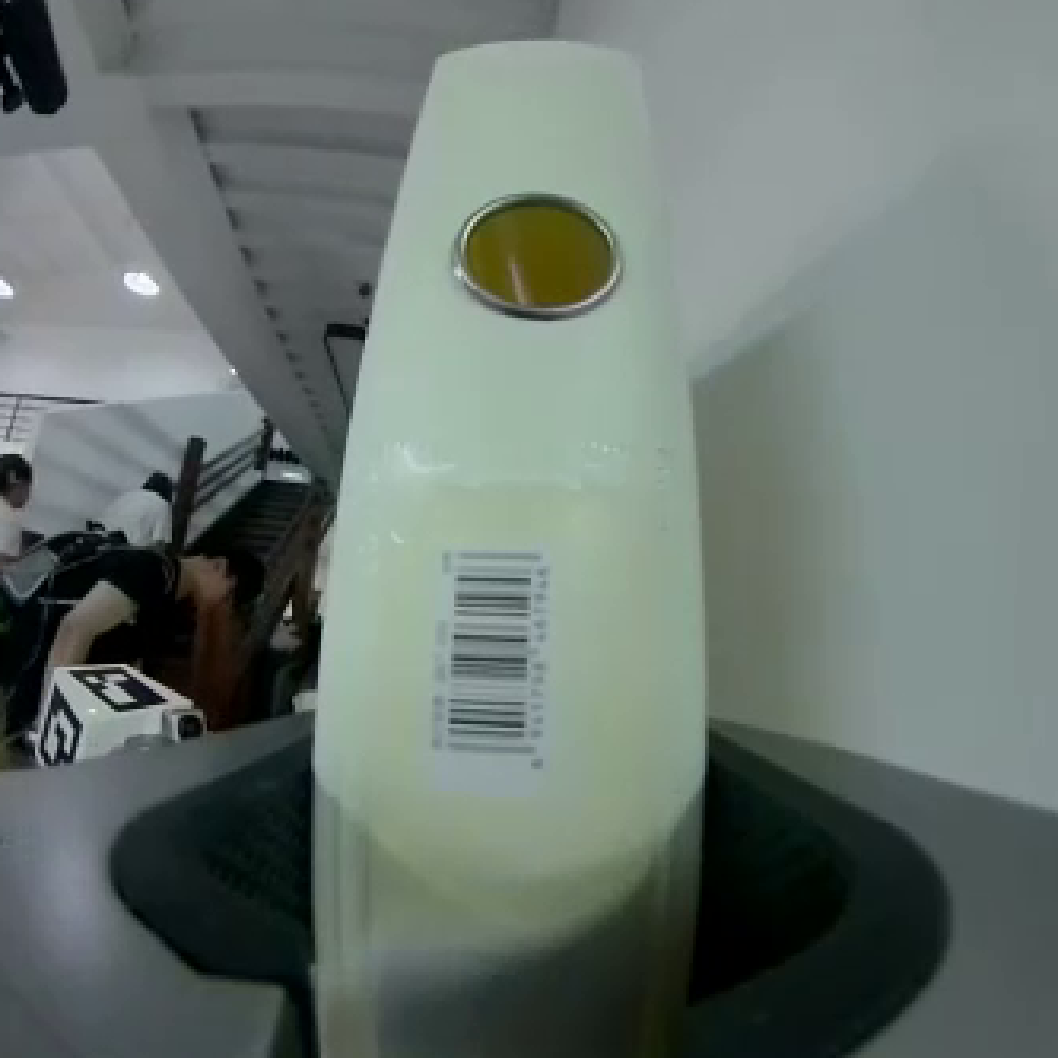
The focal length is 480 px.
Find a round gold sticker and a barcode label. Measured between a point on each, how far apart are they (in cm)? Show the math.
Round gold sticker: pixel (525, 258), depth ≈ 9.4 cm
Barcode label: pixel (484, 646), depth ≈ 7.4 cm
Gap in the image plane ≈ 7.3 cm
Depth gap = 9.4 − 7.4 = 2.0 cm
Distance = √(gap in the image plane² + depth gap²) = √(7.3² + 2.0²) = 7.6 cm
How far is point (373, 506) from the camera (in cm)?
8.1
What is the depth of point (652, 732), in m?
0.071
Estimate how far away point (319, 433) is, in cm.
396.4
